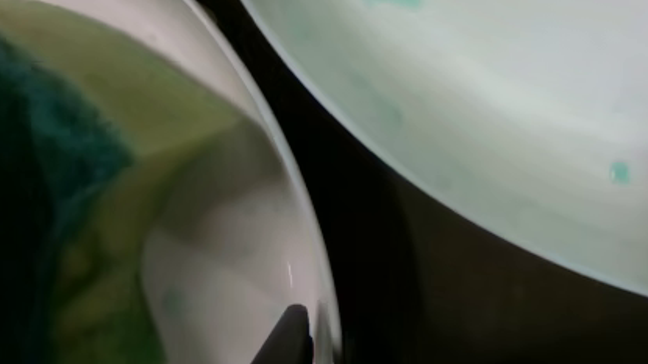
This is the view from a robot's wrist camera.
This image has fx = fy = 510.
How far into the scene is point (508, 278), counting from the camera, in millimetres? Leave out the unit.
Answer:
95
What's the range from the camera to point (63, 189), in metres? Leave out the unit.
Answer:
0.089
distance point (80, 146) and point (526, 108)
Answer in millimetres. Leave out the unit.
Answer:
77
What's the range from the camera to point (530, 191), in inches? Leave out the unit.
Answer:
3.2
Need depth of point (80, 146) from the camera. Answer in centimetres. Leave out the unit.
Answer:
8.7
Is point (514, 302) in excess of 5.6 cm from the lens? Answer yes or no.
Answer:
yes
